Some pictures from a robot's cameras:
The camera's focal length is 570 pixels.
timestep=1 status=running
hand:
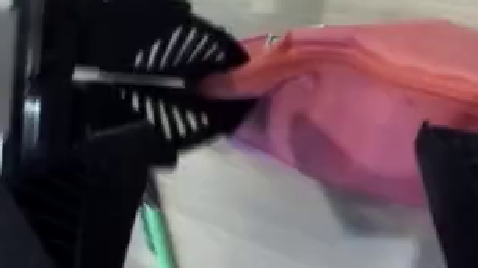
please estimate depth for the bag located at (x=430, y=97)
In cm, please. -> The depth is 25cm.
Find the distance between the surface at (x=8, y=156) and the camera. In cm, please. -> 26cm from the camera.
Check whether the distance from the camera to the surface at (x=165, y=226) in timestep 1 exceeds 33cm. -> yes
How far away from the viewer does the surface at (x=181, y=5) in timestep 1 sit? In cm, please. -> I'd say 28cm.
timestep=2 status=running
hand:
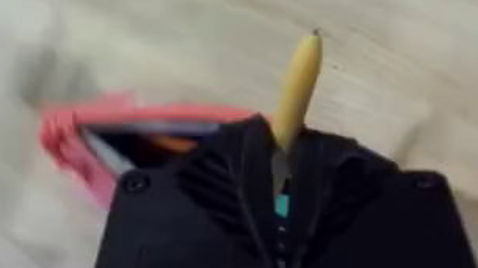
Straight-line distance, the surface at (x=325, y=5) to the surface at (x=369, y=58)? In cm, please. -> Looks like 5cm.
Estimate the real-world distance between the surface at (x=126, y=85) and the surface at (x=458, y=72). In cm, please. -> Straight line: 24cm.
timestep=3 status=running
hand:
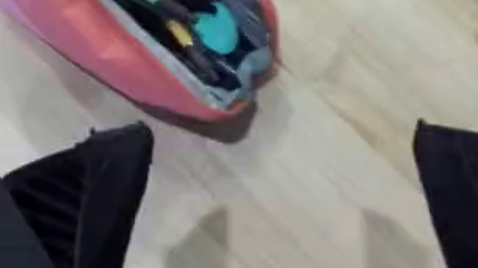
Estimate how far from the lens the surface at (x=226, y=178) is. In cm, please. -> Depth: 44cm.
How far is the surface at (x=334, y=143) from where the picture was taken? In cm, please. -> The camera is 45cm from the surface at (x=334, y=143).
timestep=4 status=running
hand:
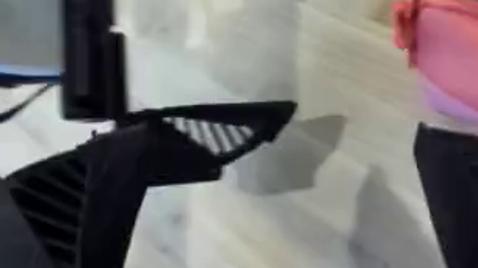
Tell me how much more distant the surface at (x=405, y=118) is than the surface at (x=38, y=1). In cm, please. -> I'd say 9cm.
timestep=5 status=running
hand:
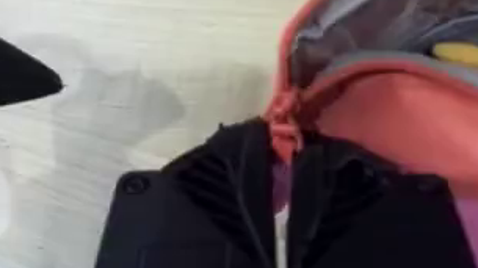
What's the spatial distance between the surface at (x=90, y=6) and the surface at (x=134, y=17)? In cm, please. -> About 4cm.
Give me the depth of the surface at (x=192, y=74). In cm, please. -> Looks like 30cm.
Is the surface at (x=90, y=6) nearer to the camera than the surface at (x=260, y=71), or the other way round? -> Closer: the surface at (x=260, y=71)
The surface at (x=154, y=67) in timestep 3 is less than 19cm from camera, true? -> no
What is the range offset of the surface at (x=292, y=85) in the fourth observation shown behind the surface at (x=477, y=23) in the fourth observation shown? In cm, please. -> Just about 15cm.
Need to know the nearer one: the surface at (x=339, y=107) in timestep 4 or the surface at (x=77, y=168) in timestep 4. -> The surface at (x=77, y=168) in timestep 4 is closer.
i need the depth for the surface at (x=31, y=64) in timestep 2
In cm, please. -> 46cm, roughly.
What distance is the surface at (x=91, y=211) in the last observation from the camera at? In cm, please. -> 32cm, roughly.
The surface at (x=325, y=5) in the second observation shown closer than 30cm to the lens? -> no
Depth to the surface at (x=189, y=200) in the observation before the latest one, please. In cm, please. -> Estimated at 46cm.
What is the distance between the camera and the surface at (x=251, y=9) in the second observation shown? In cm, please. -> It's 41cm away.
